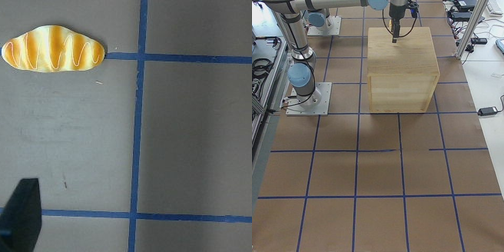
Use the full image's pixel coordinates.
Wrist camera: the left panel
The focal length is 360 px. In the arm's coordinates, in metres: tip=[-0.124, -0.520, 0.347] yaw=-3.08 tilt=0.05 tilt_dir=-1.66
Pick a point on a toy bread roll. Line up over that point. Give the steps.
Toy bread roll: pixel (53, 50)
Where the gripper would land: (134, 85)
Error right in the image ~ -0.109 m
Error up in the image ~ 0.052 m
Image right, in the arm's axes = (cos(yaw), sin(yaw)) = (cos(-3.08), sin(-3.08)) = (-0.998, -0.062)
Image up, in the arm's axes = (-sin(yaw), cos(yaw)) = (0.062, -0.998)
Move = error right * image right + error up * image up = -0.109 * (-0.998, -0.062) + 0.052 * (0.062, -0.998) = (0.112, -0.045) m
Goal = tip + move = (-0.124, -0.520) + (0.112, -0.045) = (-0.012, -0.565) m
Length of the move = sqrt(0.112**2 + (-0.045)**2) = 0.121 m
Lined up before the move (within 0.02 m)? 0.121 >= 0.02, so no
